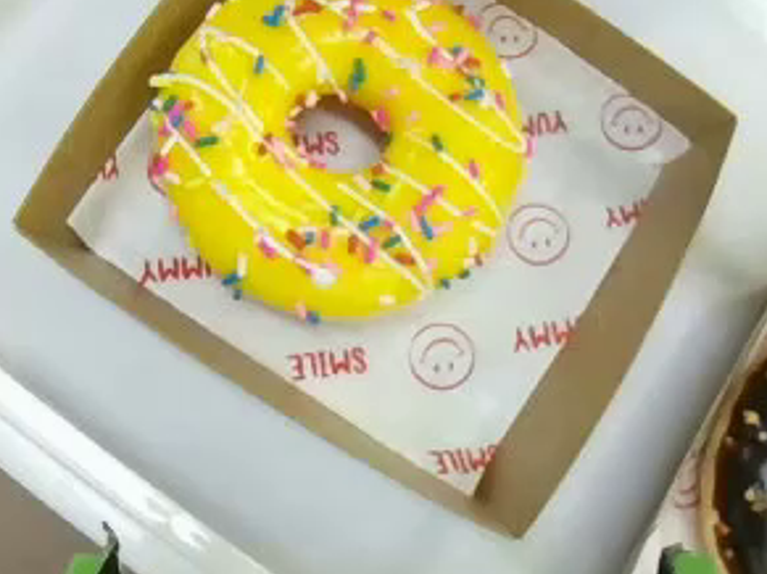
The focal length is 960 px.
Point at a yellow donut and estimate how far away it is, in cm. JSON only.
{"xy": [325, 243], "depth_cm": 21.8}
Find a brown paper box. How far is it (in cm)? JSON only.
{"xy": [541, 446], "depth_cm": 23.5}
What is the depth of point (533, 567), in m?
0.245
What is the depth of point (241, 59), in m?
0.223
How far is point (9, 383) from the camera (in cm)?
21.7
